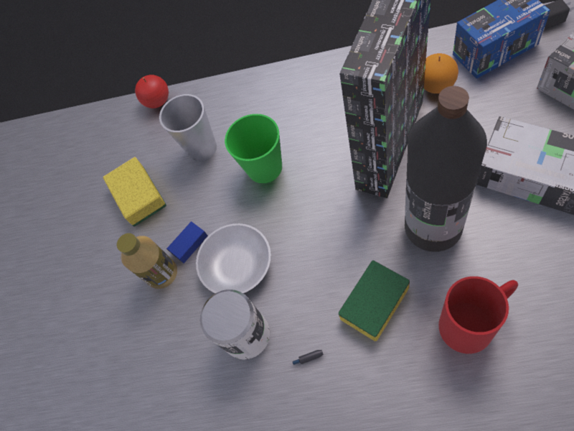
The spot at pixel column 247, row 230 has a depth from the camera of 83.9 cm.
The cup at column 255, row 144 has a depth from the camera of 89.9 cm.
The plug at column 308, row 357 has a depth from the camera of 74.1 cm.
